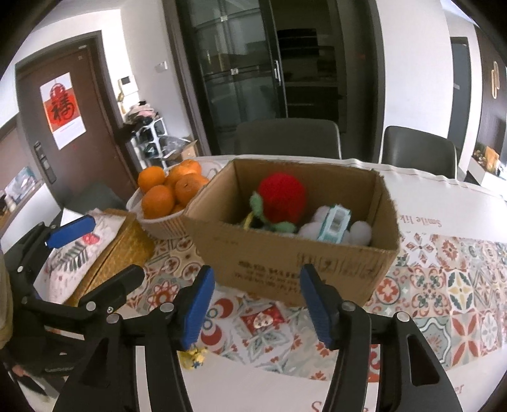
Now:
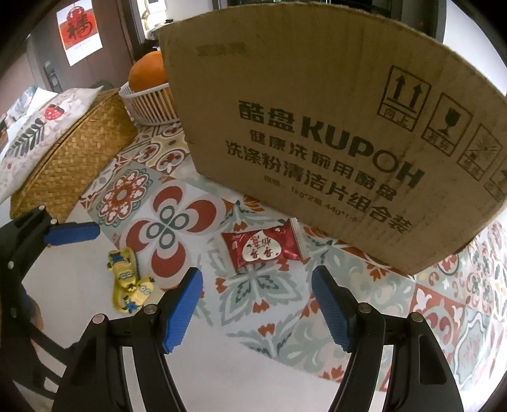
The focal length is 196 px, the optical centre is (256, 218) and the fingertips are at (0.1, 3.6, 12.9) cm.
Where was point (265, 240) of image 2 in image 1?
[263, 316]
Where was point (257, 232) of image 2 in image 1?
[259, 313]
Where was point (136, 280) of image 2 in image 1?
[197, 349]
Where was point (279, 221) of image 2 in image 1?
[269, 303]
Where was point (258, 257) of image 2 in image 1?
[262, 325]
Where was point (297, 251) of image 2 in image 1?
[282, 318]
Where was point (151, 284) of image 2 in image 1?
[206, 350]
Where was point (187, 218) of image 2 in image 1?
[216, 310]
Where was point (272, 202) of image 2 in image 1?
[263, 294]
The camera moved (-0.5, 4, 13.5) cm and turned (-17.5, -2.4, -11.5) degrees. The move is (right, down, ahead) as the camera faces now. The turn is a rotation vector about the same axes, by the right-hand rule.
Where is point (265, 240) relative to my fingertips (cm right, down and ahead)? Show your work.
In image 1: (263, 316)
Lens distortion: too large to triangulate
Depth by eye ≈ 13.7 cm
Right of the camera = (x − centre x) × depth ÷ focal length = (265 − 256) × 13.7 ÷ 196 = 0.6 cm
Down from the camera = (y − centre y) × depth ÷ focal length = (240 − 218) × 13.7 ÷ 196 = 1.5 cm
From the fingertips = (right, down, depth) − fingertips = (0.6, 1.5, 13.7) − (0.1, 3.6, 12.9) = (0.5, -2.1, 0.8) cm
Would closing now pinch that exact spot? maybe
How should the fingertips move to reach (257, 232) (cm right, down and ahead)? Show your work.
In image 1: (259, 313)
Lens distortion: too large to triangulate
Depth by eye ≈ 14.1 cm
Right of the camera = (x − centre x) × depth ÷ focal length = (257 − 256) × 14.1 ÷ 196 = 0.1 cm
Down from the camera = (y − centre y) × depth ÷ focal length = (232 − 218) × 14.1 ÷ 196 = 1.0 cm
From the fingertips = (right, down, depth) − fingertips = (0.1, 1.0, 14.1) − (0.1, 3.6, 12.9) = (0.0, -2.6, 1.2) cm
Would closing now pinch that exact spot? no
